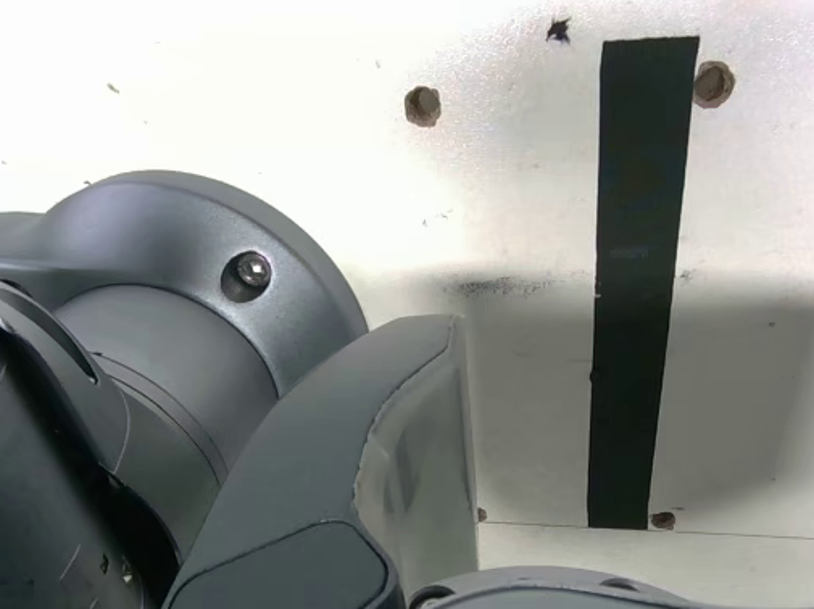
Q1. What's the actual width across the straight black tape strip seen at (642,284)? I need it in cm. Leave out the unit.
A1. 2.0

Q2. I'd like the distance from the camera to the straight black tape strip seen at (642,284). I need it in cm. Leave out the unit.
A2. 16.4

